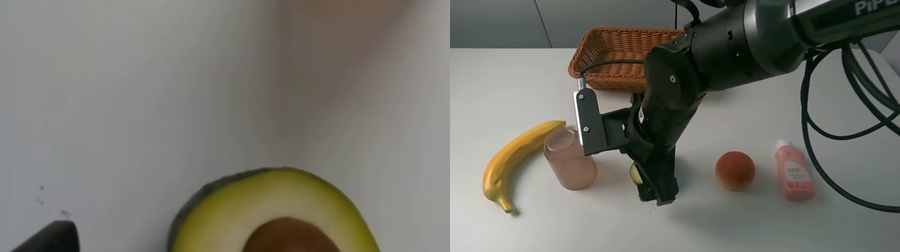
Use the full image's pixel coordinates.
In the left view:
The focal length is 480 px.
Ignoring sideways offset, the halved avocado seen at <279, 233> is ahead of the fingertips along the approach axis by 0.6 centimeters.
